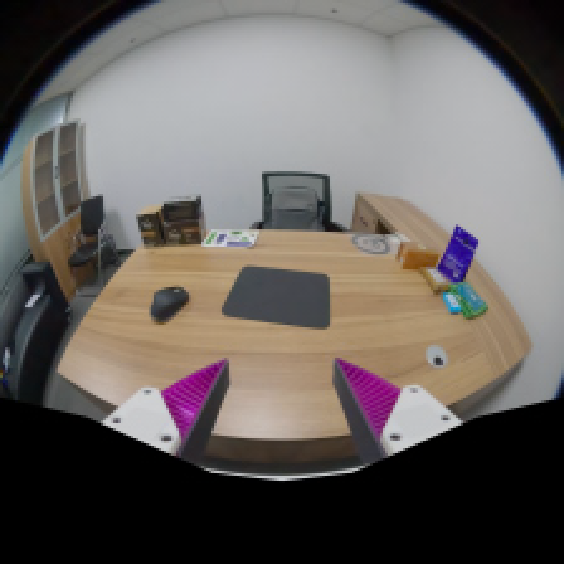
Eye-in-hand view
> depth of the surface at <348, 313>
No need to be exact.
520 millimeters
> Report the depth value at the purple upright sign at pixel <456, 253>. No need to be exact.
608 millimeters
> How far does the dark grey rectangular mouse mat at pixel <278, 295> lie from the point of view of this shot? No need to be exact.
559 millimeters
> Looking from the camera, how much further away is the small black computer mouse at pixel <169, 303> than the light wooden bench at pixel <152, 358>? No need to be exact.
87 millimeters
